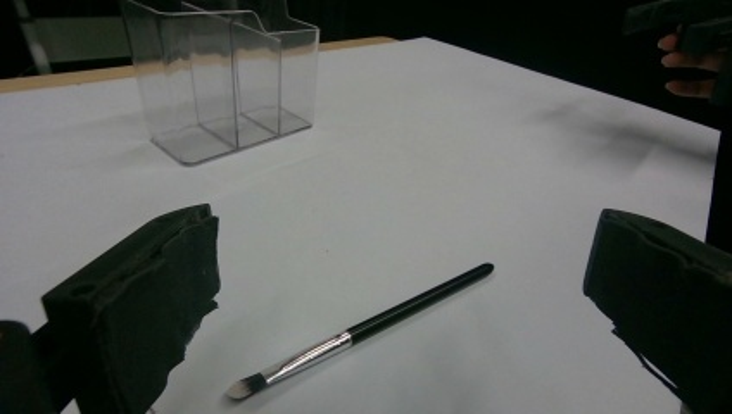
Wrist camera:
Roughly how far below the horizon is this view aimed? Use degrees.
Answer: 36 degrees
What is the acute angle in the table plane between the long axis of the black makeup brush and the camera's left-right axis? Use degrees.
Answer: 34 degrees
